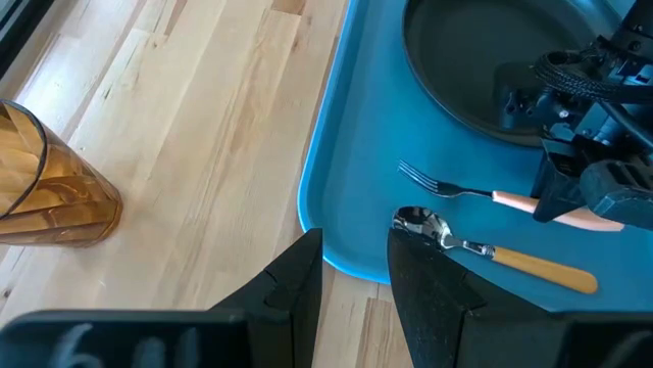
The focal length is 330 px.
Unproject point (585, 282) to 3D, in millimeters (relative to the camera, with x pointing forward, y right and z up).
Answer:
(297, 233, -87)

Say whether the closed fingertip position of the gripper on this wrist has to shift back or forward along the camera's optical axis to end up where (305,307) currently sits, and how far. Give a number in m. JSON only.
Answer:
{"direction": "back", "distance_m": 0.039}

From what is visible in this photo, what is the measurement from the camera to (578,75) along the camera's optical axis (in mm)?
209

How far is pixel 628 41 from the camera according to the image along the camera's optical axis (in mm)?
199

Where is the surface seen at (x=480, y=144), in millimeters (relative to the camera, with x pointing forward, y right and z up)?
(345, 158, 44)

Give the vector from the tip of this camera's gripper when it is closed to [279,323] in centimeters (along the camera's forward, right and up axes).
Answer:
(-6.0, -1.8, -0.2)

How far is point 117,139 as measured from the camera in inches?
12.78

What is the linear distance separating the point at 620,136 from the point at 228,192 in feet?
1.01

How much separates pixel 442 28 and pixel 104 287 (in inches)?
17.07

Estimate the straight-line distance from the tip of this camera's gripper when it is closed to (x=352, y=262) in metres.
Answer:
0.18

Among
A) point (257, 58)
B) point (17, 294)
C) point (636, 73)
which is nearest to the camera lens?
point (636, 73)

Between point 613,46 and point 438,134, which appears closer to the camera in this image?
point 613,46

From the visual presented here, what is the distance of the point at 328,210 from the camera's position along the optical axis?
1.018 ft

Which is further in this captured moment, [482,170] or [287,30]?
[287,30]

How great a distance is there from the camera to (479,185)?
32.9 centimetres

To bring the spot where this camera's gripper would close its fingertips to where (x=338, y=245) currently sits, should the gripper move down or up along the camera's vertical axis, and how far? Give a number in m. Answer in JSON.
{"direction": "down", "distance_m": 0.034}

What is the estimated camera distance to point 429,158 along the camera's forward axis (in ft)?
1.10

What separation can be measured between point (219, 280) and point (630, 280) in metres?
0.38

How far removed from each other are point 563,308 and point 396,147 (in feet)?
0.69

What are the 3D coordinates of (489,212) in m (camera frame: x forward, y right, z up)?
(0.320, 0.156, -0.024)

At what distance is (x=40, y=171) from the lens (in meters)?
0.19

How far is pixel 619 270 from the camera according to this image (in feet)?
1.01

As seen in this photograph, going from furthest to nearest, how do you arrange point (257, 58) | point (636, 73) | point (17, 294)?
point (257, 58) → point (17, 294) → point (636, 73)

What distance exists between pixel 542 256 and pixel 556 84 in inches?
6.83

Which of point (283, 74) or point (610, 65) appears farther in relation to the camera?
point (283, 74)

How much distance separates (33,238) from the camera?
224 mm

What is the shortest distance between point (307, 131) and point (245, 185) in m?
0.08
